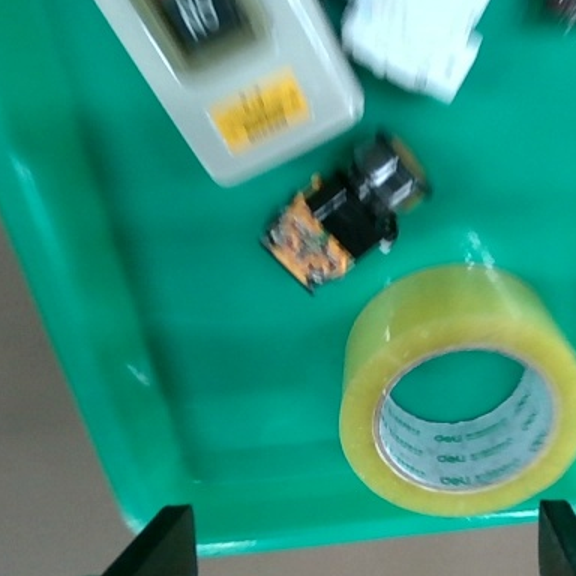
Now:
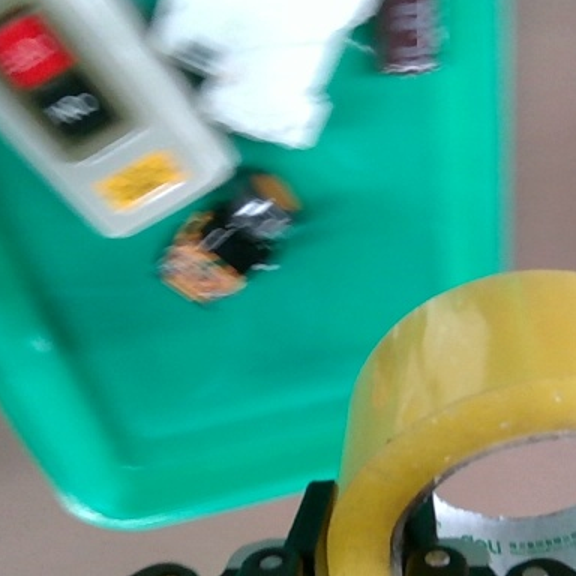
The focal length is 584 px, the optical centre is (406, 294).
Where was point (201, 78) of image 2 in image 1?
[345, 3]
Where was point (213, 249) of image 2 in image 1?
[325, 221]
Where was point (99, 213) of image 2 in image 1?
[210, 148]
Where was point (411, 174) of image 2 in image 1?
[560, 157]
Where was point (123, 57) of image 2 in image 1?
out of view
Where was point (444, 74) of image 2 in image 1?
out of view
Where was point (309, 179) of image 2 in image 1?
[442, 152]
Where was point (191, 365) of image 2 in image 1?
[279, 365]
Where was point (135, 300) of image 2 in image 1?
[229, 280]
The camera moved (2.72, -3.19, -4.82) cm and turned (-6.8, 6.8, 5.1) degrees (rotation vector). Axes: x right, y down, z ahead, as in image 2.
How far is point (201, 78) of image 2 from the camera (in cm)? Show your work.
In image 1: (345, 3)
Lens distortion: small
Corrected for the turn = (345, 3) rotated by (6.8, -6.8, -5.1) degrees = (235, -87)
Shift in y = -87 - 78 = -165 px
Pixels from centre = -87 - 294 = -381 px
Depth = (focal length * move down - pixels from centre * move ahead) / shift = (584 * (-3.19) - (-381) * (-4.82)) / (-165) = (-1862.96 - 1836.42) / (-165) = -3699.38 / (-165) = 22.4 cm
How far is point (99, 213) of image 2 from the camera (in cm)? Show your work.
In image 1: (210, 148)
Lens distortion: small
Corrected for the turn = (210, 148) rotated by (6.8, -6.8, -5.1) degrees = (103, 85)
Shift in y = 85 - 213 = -128 px
Pixels from centre = 85 - 294 = -209 px
Depth = (focal length * move down - pixels from centre * move ahead) / shift = (584 * (-3.19) - (-209) * (-4.82)) / (-128) = (-1862.96 - 1007.38) / (-128) = -2870.34 / (-128) = 22.4 cm
